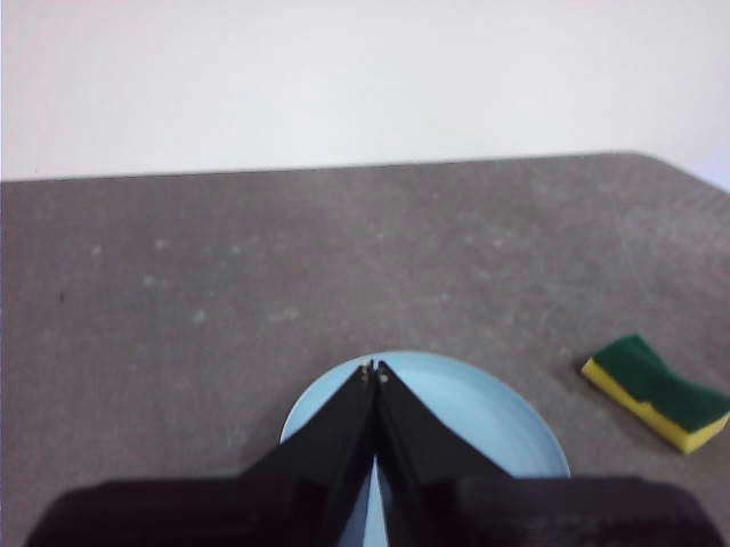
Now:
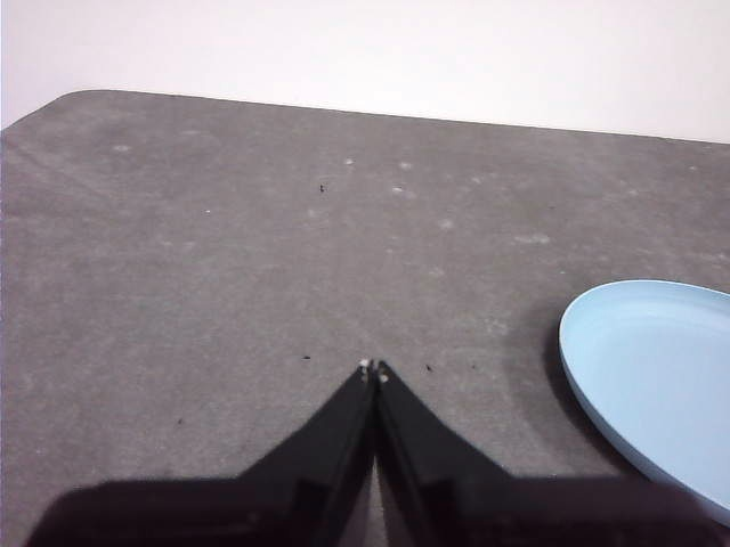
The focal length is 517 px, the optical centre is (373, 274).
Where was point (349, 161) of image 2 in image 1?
[97, 250]
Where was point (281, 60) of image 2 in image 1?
[8, 136]
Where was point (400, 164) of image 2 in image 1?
[156, 243]
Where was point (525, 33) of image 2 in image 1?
[269, 86]
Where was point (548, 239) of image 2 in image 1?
[297, 313]
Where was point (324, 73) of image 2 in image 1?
[63, 142]
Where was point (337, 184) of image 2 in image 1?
[80, 286]
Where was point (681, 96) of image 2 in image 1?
[421, 126]
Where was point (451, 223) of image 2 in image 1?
[204, 314]
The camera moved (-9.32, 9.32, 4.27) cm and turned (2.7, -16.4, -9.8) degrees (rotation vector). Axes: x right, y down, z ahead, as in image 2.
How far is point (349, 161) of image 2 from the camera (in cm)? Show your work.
In image 1: (97, 250)
Lens distortion: small
Without the rotation = (97, 250) rotated by (-2.7, 16.4, 9.8) degrees = (271, 246)
Parallax in y = 246 − 161 = 85 px
Pixels from centre = 246 − 274 = -28 px
Depth = (focal length × move down − pixels from centre × move ahead) ÷ parallax = (517 × 9.32 − (-28) × 4.27) ÷ 85 = (4818.44 − (-119.56)) ÷ 85 = 4938 ÷ 85 = 58.1 cm
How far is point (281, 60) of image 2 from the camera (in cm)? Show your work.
In image 1: (8, 136)
Lens distortion: small
Without the rotation = (8, 136) rotated by (-2.7, 16.4, 9.8) degrees = (221, 138)
Parallax in y = 138 − 60 = 78 px
Pixels from centre = 138 − 274 = -136 px
Depth = (focal length × move down − pixels from centre × move ahead) ÷ parallax = (517 × 9.32 − (-136) × 4.27) ÷ 78 = (4818.44 − (-580.72)) ÷ 78 = 5399.16 ÷ 78 = 69.2 cm
